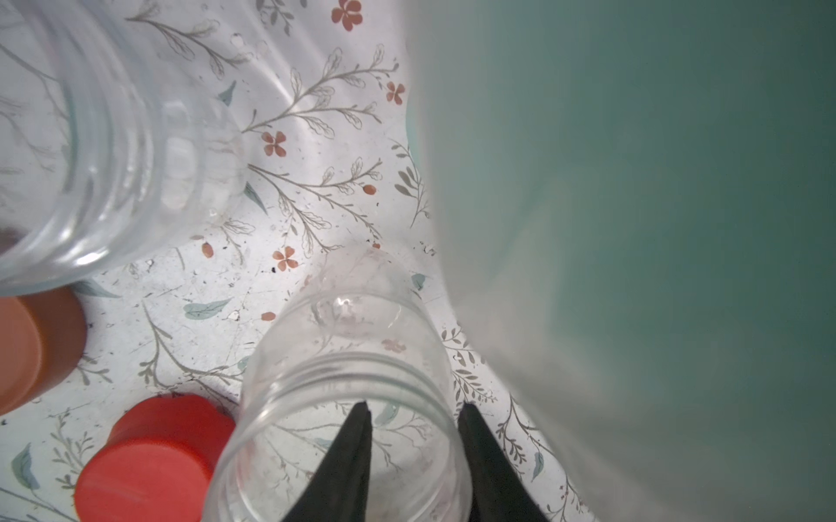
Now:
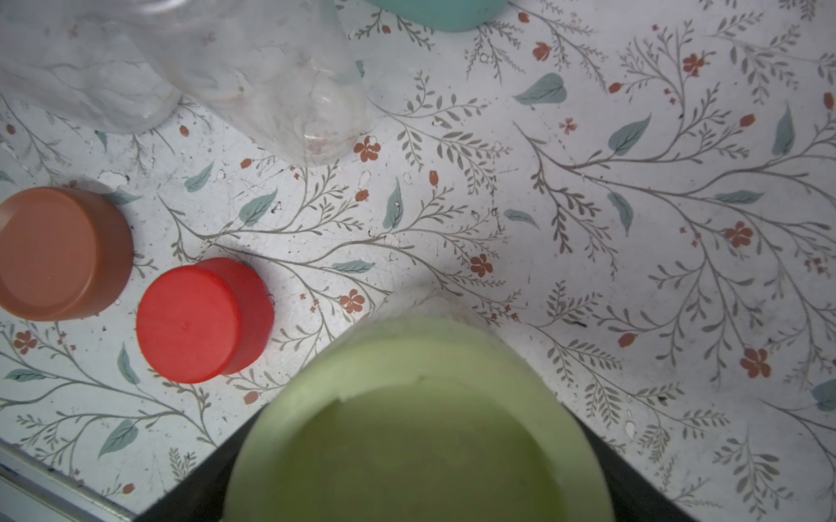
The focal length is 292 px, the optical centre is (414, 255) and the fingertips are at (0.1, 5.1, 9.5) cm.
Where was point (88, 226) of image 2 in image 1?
[35, 330]
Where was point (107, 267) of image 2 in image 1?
[47, 374]
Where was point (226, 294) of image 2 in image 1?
[198, 464]
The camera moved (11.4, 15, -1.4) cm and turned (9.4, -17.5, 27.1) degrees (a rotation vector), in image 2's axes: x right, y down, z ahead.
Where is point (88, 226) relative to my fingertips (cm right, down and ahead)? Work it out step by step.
Match in image 1: (35, 330)
Lens distortion: small
With the camera's turn undone = (35, 330) rotated by (-9.4, 17.5, -27.1) degrees = (254, 477)
Disparity in y = 477 - 226 = 251 px
Pixels from centre = 477 - 255 = 222 px
Depth = (focal length * move down - pixels from centre * move ahead) / disparity = (292 * 15 - 222 * (-1.4)) / 251 = (4380 - (-310.8)) / 251 = 4690.8 / 251 = 18.7 cm
Right of the camera ~ -20.9 cm
Down from the camera ~ -1.7 cm
From the fingertips = (right, down, depth) - fingertips = (-20.9, -1.7, 18.7) - (0.1, 5.1, 9.5) = (-21.0, -6.8, 9.2) cm
Between the fingers? no
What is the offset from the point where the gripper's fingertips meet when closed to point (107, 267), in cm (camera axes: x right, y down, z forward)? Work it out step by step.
Match in image 1: (47, 374)
Lens distortion: small
With the camera's turn undone = (47, 374) rotated by (-9.4, 17.5, -27.1) degrees = (272, 514)
Disparity in y = 514 - 267 = 247 px
Pixels from centre = 514 - 255 = 259 px
Depth = (focal length * move down - pixels from centre * move ahead) / disparity = (292 * 15 - 259 * (-1.4)) / 247 = (4380 - (-362.6)) / 247 = 4742.6 / 247 = 19.2 cm
Right of the camera = (x - centre x) * depth / focal length = (107 - 414) * 19.2 / 292 = -20.2 cm
Down from the camera = (y - centre y) * depth / focal length = (267 - 255) * 19.2 / 292 = 0.8 cm
From the fingertips = (right, down, depth) - fingertips = (-20.2, 0.8, 19.2) - (0.1, 5.1, 9.5) = (-20.3, -4.3, 9.7) cm
Between the fingers? no
